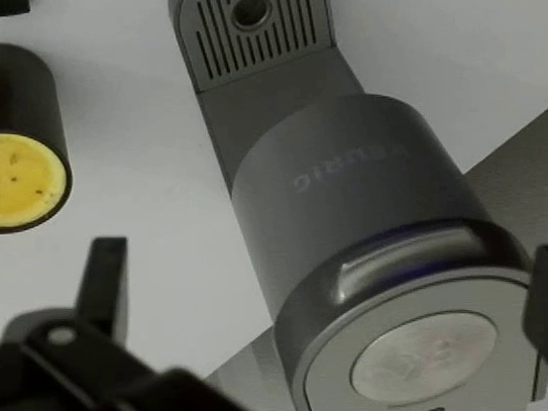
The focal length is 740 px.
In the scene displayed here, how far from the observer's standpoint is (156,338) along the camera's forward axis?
79.5 centimetres

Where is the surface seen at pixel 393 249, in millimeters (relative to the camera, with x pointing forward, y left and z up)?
(290, -45, -17)

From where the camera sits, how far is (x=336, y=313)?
285mm

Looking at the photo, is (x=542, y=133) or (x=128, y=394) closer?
(x=128, y=394)

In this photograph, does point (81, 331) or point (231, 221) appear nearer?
point (81, 331)

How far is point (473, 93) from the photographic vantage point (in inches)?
25.81

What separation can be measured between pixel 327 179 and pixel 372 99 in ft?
0.193

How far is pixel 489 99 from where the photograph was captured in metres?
0.667

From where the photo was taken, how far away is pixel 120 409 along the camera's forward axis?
91 millimetres

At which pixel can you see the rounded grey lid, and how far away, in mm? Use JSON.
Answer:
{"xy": [327, 386], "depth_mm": 312}

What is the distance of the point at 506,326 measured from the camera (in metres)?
0.311

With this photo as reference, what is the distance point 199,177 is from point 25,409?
53.7 cm

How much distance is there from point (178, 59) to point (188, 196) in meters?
0.150

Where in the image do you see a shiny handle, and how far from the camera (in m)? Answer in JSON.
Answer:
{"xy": [408, 257], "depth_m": 0.286}

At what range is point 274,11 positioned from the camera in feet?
1.692

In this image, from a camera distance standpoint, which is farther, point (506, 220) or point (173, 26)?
point (506, 220)

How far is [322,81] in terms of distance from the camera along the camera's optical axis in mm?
512

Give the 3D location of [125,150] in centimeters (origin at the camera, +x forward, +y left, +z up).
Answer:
(60.0, 12.2, 4.5)

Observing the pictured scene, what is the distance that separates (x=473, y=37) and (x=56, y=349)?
55.5 cm
